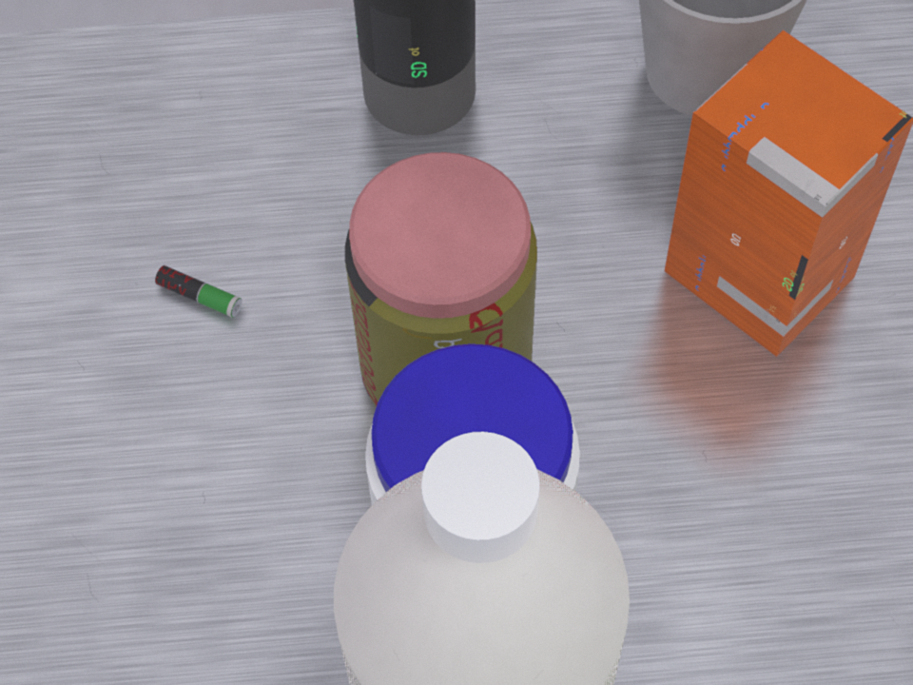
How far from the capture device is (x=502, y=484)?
41.5cm

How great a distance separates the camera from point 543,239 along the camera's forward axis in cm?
82.0

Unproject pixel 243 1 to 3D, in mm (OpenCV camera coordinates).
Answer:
(-246, -395, 1885)

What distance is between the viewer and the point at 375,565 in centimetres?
46.0

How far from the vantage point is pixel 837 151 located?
2.243 feet

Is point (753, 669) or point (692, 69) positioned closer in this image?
point (753, 669)

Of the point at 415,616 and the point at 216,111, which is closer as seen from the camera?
the point at 415,616

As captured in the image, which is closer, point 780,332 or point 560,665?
point 560,665

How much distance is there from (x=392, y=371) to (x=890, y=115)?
241mm

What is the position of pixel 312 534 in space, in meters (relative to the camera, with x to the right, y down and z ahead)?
(-0.066, 0.088, 0.744)

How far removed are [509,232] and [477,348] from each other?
0.078m

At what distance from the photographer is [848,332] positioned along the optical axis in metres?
0.791

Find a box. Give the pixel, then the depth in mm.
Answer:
(782,189), 686 mm

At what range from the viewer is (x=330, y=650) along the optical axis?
71.7 cm

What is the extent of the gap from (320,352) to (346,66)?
176 millimetres

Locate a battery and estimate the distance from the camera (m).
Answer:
(198, 291), 0.796 m

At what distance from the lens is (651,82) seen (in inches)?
33.82

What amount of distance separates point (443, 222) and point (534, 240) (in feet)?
0.140

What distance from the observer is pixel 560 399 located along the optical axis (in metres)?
0.603
